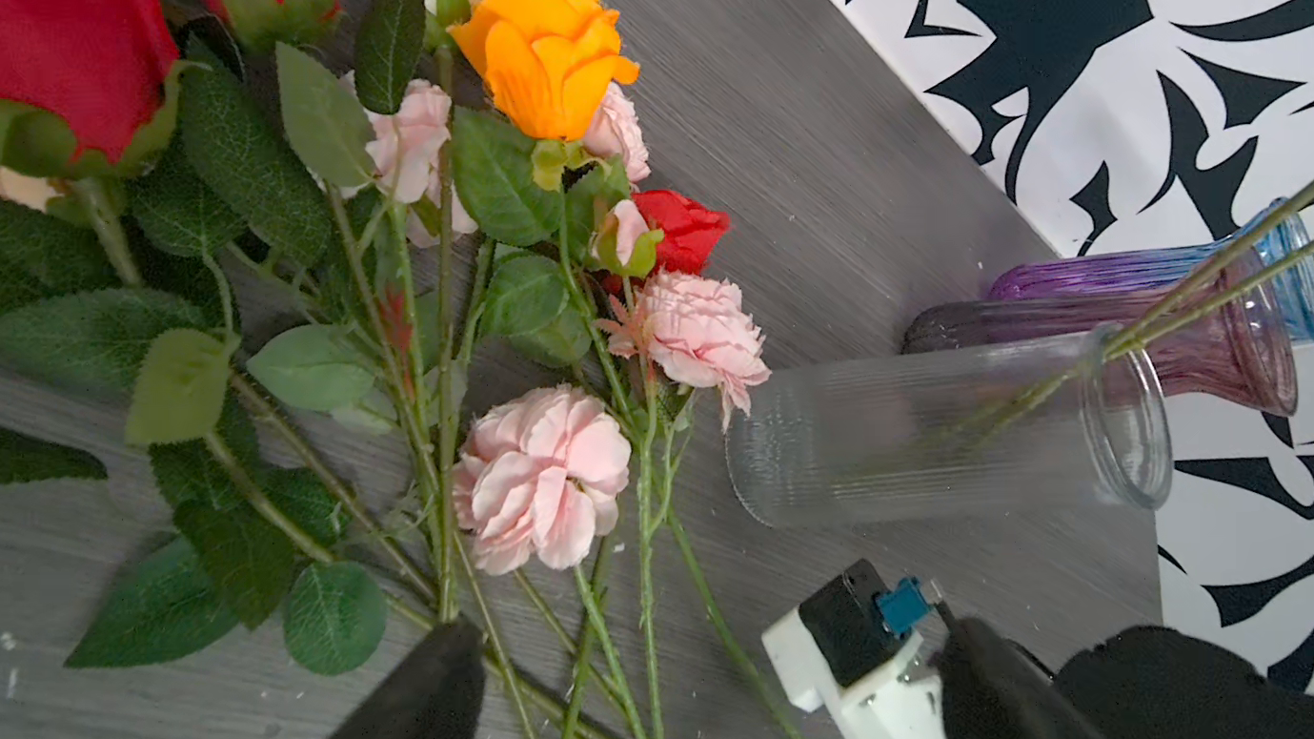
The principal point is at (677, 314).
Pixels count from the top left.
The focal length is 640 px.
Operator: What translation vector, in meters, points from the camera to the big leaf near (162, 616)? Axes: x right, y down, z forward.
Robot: -0.167, 0.092, 0.197
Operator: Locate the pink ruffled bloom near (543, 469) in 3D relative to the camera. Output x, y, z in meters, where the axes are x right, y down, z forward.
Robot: -0.063, 0.064, 0.252
